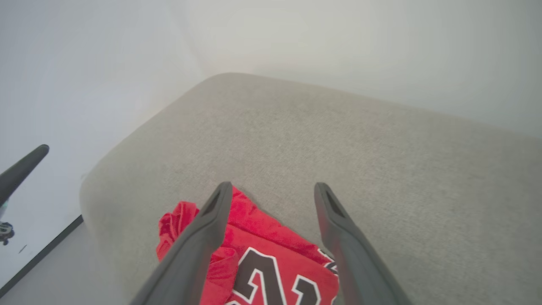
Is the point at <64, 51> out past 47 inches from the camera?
Nope.

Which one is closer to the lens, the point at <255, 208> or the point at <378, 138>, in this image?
That would be the point at <255, 208>.

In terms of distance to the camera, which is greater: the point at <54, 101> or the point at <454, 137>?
That's the point at <54, 101>.

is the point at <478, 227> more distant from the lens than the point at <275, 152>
Nope.

